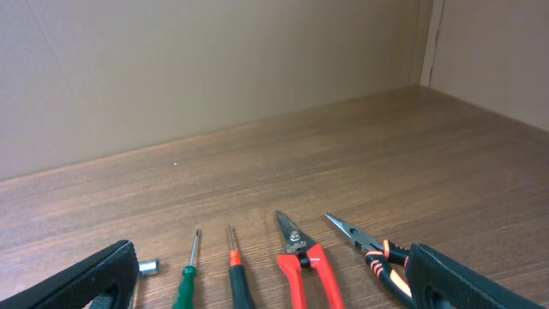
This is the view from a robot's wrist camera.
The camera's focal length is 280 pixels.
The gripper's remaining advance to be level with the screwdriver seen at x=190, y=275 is 14.1 centimetres.
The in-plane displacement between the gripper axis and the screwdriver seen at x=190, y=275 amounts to 8.8 centimetres to the left and 16.8 centimetres down.
